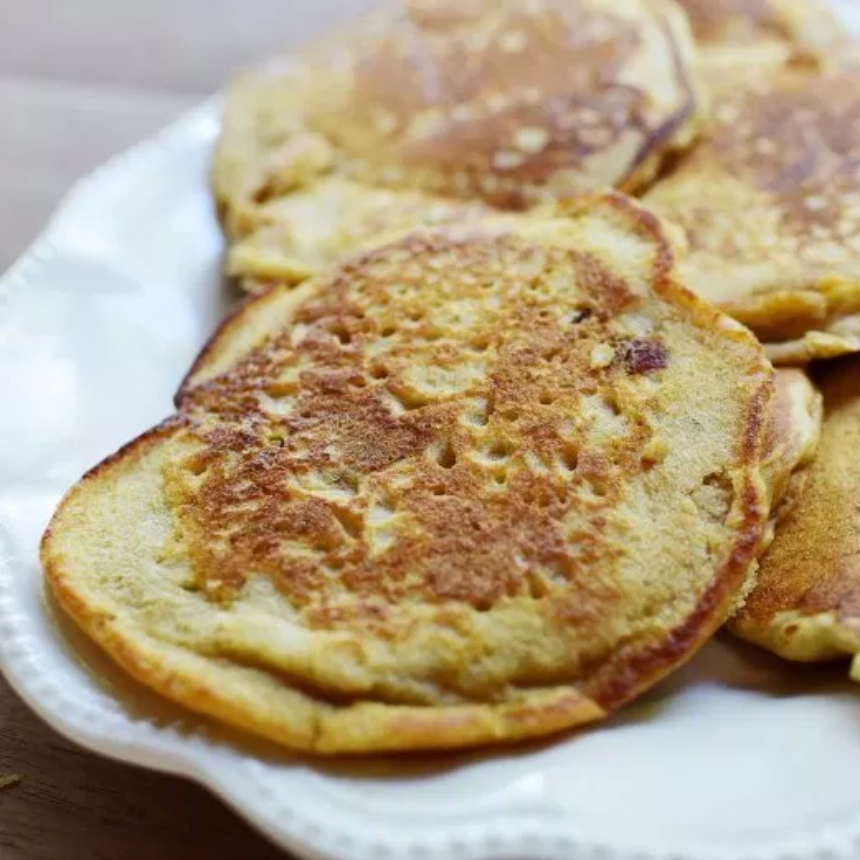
Relative to the camera, the irregular shaped pancake near (x=434, y=492) sits at a depth of 29 cm.
Physically, the irregular shaped pancake near (x=434, y=492) is about 12 cm in length.
